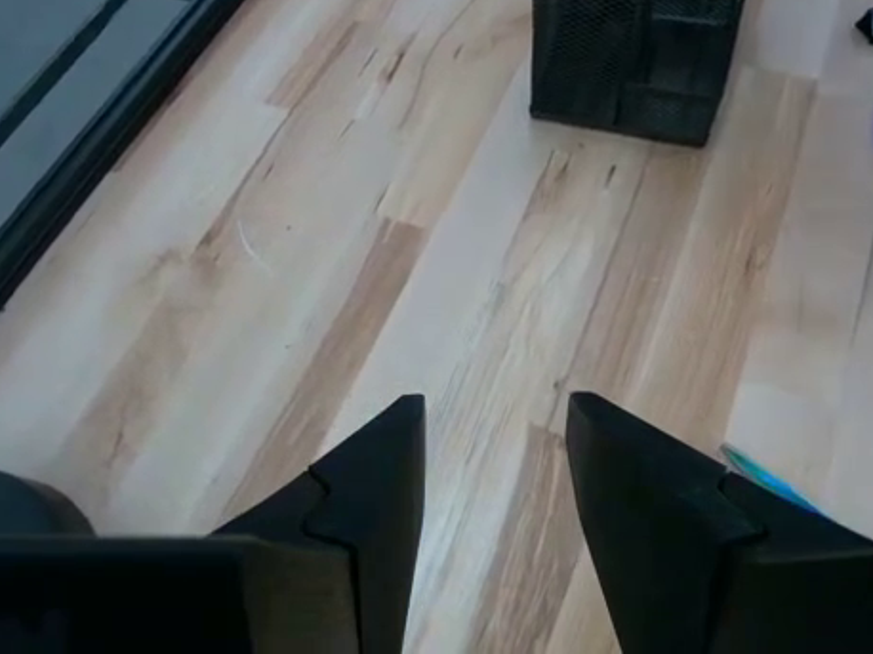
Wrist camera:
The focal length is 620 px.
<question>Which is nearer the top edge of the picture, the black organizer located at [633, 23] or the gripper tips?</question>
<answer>the black organizer located at [633, 23]</answer>
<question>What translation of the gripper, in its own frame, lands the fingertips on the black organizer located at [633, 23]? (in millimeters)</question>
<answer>right: 83, up: 88, forward: 241</answer>
